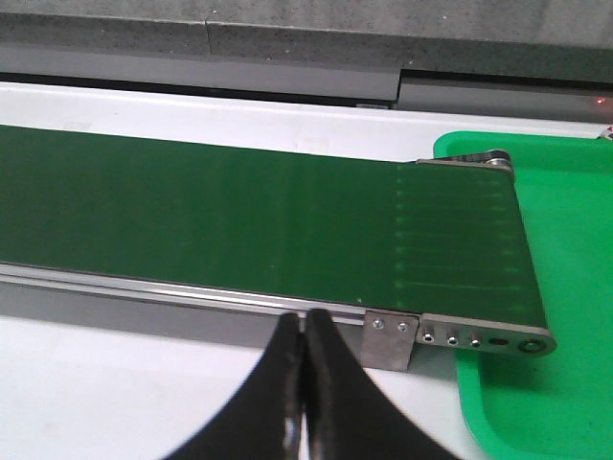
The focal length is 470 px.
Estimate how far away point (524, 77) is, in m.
0.510
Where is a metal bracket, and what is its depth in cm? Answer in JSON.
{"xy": [388, 333], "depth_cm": 30.2}
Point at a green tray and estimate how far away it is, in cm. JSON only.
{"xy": [546, 407], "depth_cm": 31.6}
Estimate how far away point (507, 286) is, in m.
0.303
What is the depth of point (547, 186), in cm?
47.1
